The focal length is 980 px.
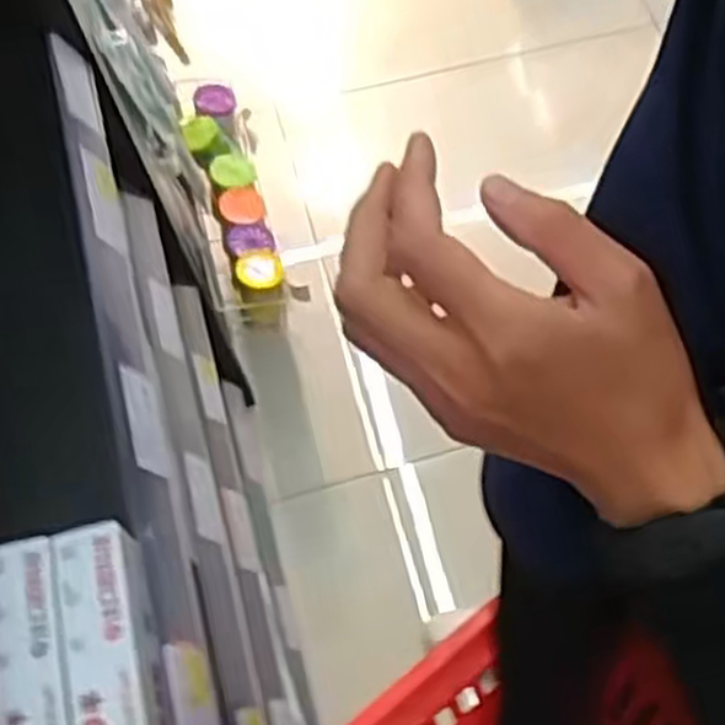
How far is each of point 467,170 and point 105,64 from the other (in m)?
1.247

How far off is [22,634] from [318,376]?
3.479ft

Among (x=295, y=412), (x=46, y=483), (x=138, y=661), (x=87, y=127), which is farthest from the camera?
(x=295, y=412)

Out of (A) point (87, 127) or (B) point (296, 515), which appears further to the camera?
(B) point (296, 515)

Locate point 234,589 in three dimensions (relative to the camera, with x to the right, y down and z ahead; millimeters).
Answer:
(-125, 225, 983)

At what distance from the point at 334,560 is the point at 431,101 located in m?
0.999

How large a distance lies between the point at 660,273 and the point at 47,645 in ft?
1.636

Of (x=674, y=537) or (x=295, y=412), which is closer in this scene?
(x=674, y=537)

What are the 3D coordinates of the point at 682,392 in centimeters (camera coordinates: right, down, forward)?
(11.0, 1.0, 32.5)

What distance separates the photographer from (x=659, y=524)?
1.066 ft

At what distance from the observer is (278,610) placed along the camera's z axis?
4.340 ft

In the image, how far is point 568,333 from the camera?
309 mm

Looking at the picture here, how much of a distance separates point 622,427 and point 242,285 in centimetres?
116.1

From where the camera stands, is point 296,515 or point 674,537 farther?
point 296,515

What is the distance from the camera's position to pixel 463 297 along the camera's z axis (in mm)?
311

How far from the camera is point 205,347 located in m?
1.299

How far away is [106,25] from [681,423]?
0.949 meters

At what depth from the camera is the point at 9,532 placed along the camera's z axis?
2.273 feet

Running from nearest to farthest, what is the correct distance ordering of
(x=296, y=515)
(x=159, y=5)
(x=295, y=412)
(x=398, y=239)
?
1. (x=398, y=239)
2. (x=159, y=5)
3. (x=296, y=515)
4. (x=295, y=412)

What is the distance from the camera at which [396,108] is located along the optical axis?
2.021 m

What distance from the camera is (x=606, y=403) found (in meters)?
0.315

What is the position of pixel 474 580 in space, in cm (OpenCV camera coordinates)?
(17.0, 33.0, 145.2)

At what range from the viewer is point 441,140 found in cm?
216.1
